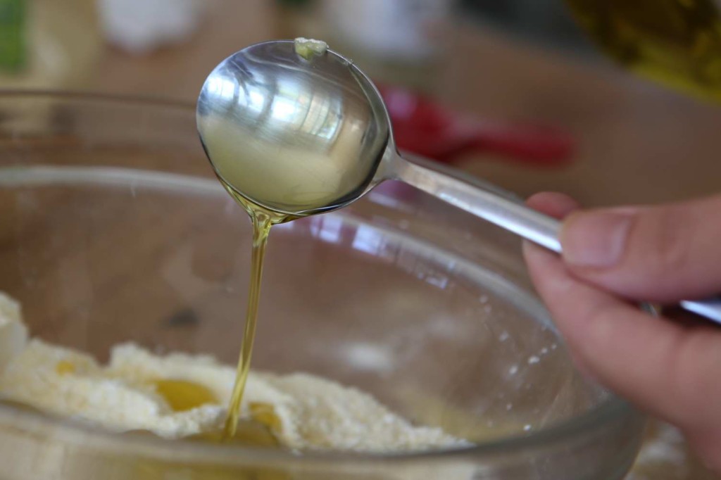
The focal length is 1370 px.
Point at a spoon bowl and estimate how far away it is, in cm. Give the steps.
Location: (293, 129)
Endpoints: (201, 93), (381, 162)
Apparent size = sqrt((381 - 201)^2 + (162 - 93)^2) = 193 px
True size ≈ 4.6 cm
Depth = focal length * true size / apparent size = 1370 * 4.6 / 193 = 32.7 cm
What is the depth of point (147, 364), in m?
0.38
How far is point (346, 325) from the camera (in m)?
0.39
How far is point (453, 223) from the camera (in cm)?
39.2
